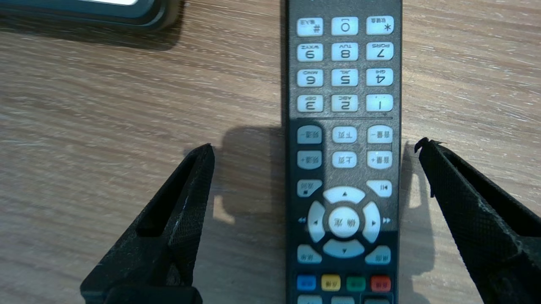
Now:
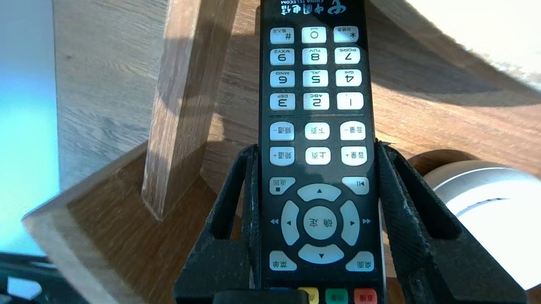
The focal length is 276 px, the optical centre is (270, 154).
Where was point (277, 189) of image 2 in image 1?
moved
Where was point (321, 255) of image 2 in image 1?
moved
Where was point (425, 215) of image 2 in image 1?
on the gripper
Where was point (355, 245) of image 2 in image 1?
moved
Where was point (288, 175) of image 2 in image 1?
moved
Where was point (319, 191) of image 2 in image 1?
moved
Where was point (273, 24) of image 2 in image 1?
moved
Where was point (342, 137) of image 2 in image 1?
moved
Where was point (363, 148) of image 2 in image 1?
moved
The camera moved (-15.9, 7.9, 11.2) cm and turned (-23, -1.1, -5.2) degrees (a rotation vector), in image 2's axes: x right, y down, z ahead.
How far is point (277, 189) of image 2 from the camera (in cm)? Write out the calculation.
Same point in image 1: it moved, so can't triangulate
Estimated depth ≈ 8.8 cm
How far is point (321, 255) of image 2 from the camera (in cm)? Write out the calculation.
Same point in image 1: it moved, so can't triangulate
Estimated depth ≈ 8.3 cm
